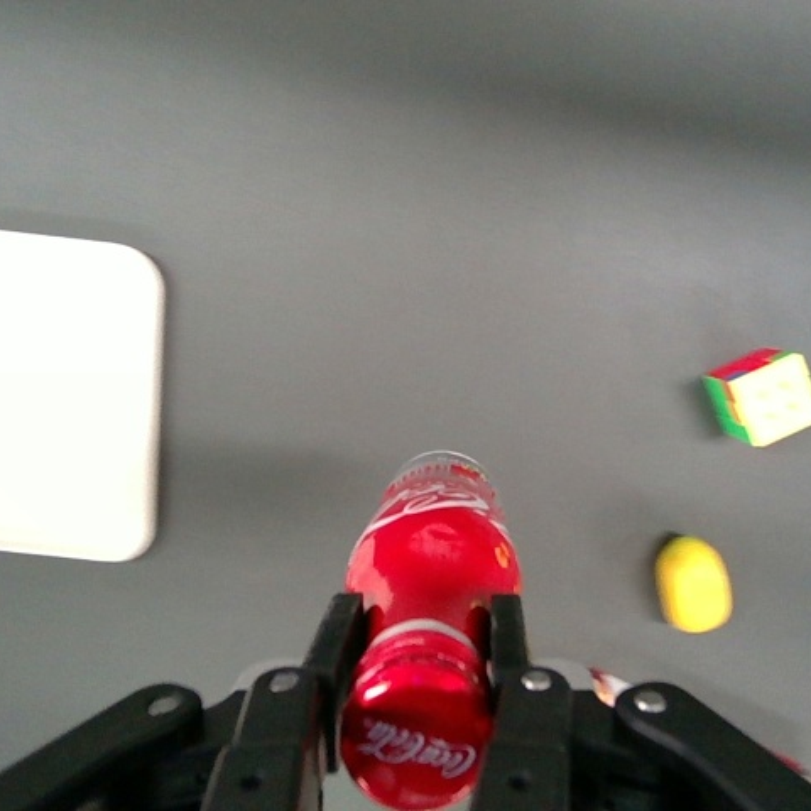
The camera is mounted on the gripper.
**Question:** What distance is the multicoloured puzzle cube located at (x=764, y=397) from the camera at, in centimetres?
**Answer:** About 49.3 cm from the camera.

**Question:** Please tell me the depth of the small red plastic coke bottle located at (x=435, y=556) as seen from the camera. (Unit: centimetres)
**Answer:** Estimated at 16.2 cm.

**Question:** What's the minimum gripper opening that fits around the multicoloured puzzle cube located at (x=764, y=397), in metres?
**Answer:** Best guess: 0.073 m.

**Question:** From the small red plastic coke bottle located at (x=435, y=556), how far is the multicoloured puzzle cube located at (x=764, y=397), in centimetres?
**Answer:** It's about 41.0 cm.

